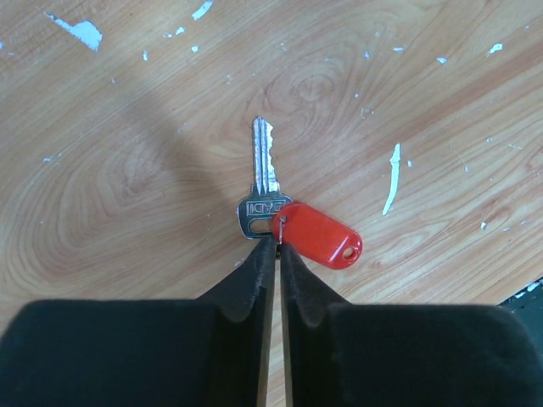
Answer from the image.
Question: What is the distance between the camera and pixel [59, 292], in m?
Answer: Looking through the camera, pixel [59, 292] is about 0.144 m away.

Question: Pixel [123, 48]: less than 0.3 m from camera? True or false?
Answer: true

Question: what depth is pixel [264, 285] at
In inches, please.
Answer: The distance from the camera to pixel [264, 285] is 3.7 in.

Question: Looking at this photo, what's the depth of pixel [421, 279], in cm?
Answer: Measured from the camera, pixel [421, 279] is 17.9 cm away.

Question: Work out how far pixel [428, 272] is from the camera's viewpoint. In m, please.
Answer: From the viewpoint of this photo, pixel [428, 272] is 0.178 m away.

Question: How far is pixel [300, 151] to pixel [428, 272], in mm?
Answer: The distance separating pixel [300, 151] and pixel [428, 272] is roughly 99 mm.

